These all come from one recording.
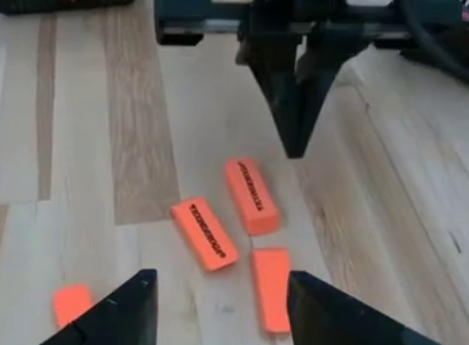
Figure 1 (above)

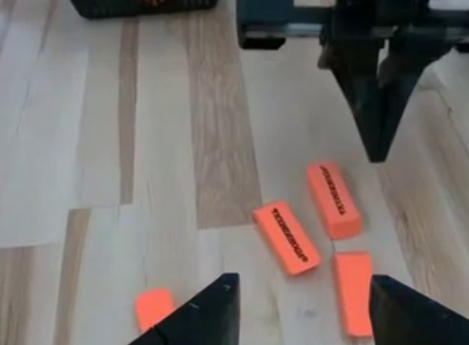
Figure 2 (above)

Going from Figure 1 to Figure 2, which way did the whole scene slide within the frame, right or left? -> Right
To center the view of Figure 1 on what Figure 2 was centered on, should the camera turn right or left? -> Left
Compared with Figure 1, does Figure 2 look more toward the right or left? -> Left
